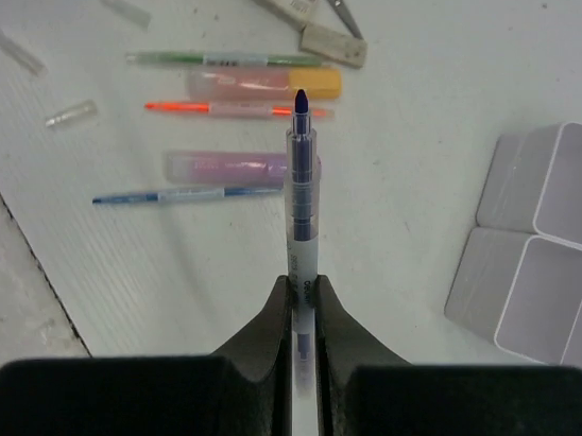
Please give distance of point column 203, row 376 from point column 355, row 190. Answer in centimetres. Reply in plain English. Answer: ~32.8 cm
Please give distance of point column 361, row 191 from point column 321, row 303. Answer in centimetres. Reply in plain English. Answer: ~25.4 cm
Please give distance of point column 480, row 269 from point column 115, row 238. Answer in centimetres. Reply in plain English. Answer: ~29.7 cm
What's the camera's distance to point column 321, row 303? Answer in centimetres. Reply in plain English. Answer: About 11.1 cm.
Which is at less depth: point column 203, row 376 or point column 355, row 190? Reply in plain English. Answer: Point column 203, row 376 is closest.
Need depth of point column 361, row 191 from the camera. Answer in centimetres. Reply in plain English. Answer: The depth is 35.5 cm.
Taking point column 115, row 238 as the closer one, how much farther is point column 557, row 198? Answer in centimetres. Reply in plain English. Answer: By about 4.9 cm.
